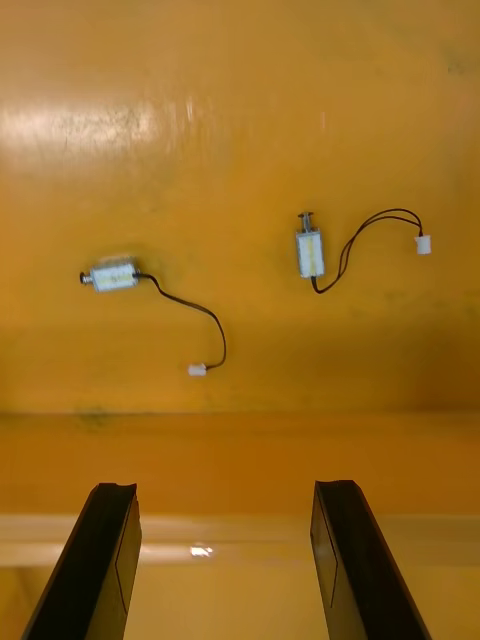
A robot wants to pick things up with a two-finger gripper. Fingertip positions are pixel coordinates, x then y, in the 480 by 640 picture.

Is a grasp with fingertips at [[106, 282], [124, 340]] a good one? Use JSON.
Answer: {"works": false, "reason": "finger_hits_object"}

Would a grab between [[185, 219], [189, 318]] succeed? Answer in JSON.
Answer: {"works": false, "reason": "misses"}

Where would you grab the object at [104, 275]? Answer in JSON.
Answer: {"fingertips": [[101, 240], [119, 307]]}

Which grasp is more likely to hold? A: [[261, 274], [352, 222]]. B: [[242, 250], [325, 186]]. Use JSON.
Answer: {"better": "A", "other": "slips"}

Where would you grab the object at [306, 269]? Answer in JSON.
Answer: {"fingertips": [[271, 249], [343, 238]]}

